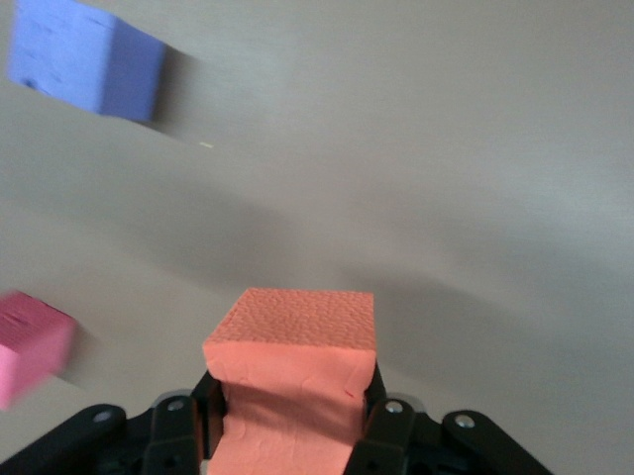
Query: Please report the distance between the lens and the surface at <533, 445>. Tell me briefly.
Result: The surface at <533, 445> is at a depth of 31.1 cm.
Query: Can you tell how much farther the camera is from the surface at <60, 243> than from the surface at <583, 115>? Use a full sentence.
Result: The distance from the camera to the surface at <60, 243> exceeds that to the surface at <583, 115> by 7.7 cm.
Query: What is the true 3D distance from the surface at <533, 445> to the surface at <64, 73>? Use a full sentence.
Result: Between the surface at <533, 445> and the surface at <64, 73>, the distance is 43.2 cm.
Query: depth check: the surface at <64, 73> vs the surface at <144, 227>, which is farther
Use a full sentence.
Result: Of the surface at <64, 73> and the surface at <144, 227>, the camera is farther from the surface at <144, 227>.
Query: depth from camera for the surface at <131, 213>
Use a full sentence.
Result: Relative to the camera, the surface at <131, 213> sits at a depth of 31.0 cm.
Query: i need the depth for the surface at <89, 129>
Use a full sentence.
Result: The camera is separated from the surface at <89, 129> by 29.7 cm.
